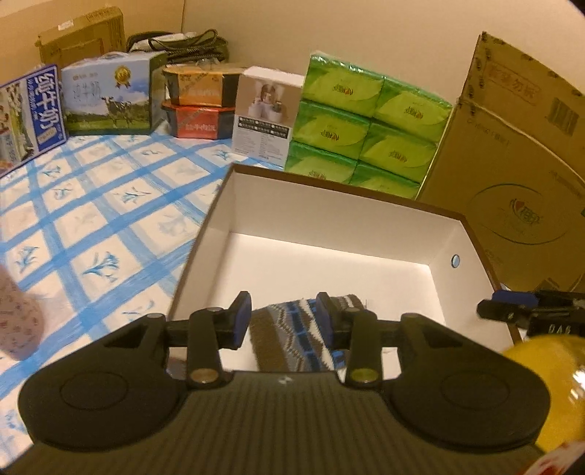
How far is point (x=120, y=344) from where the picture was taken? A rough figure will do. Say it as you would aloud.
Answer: seven centimetres
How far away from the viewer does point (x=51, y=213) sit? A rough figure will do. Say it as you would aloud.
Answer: thirty-five centimetres
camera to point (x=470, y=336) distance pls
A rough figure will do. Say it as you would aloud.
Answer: twenty-eight centimetres
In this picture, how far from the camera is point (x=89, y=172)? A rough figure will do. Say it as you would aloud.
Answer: forty-five centimetres
